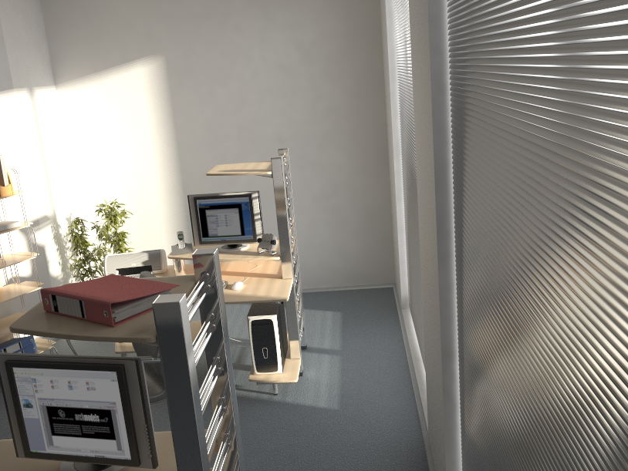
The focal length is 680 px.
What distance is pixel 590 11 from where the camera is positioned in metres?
1.06

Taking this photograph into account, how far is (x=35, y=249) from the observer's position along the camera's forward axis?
227 inches

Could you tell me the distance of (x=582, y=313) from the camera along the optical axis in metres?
1.20

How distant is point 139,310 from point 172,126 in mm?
4614

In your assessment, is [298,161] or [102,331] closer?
[102,331]

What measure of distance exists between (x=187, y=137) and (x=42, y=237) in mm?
1559

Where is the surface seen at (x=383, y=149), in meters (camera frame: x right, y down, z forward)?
(0.64, -0.79, 6.29)

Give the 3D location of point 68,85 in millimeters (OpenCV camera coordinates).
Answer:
(-2248, -1368, 6288)

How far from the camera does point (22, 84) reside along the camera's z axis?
5.68 meters

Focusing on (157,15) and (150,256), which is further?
(157,15)

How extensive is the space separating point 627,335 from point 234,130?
5568 mm

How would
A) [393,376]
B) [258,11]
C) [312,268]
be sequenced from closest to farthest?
[393,376], [258,11], [312,268]

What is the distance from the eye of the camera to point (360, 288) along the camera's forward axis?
21.6 feet

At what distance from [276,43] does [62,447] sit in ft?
15.1

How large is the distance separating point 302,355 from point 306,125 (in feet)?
7.24

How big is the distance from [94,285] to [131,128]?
14.8 feet

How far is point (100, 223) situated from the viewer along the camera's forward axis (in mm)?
6597

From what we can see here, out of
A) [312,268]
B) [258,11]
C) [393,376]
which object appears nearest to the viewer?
[393,376]

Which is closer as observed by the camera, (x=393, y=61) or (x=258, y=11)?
(x=393, y=61)

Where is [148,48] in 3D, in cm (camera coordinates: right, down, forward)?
(-148, -168, 617)

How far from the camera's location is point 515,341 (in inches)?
68.8

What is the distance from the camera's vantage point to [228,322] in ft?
19.7

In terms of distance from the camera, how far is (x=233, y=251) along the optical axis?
16.0ft
